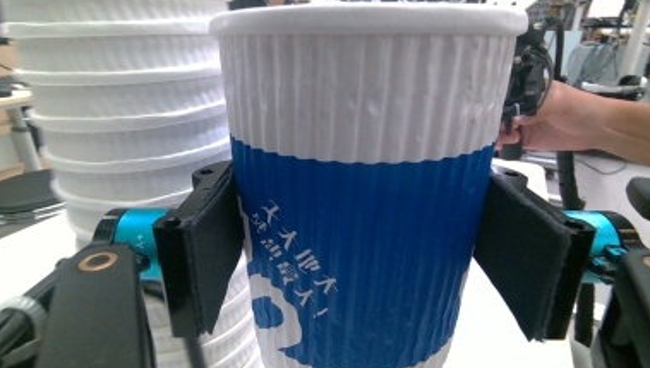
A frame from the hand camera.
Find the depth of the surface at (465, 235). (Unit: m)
0.081 meters
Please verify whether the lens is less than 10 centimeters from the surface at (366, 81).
Yes
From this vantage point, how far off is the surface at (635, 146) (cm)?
36.1 centimeters
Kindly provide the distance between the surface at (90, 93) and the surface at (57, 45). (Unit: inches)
0.6 inches
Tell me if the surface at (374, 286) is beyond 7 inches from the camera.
No
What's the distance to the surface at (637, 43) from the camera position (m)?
2.417 meters
